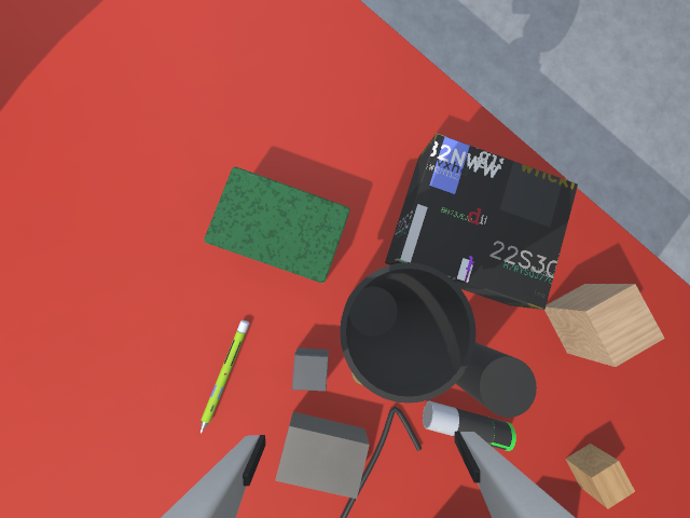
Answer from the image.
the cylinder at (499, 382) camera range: 19 cm
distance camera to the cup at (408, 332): 23 cm
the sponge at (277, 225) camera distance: 23 cm
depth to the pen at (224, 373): 25 cm
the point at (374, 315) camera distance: 26 cm
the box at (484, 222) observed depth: 23 cm
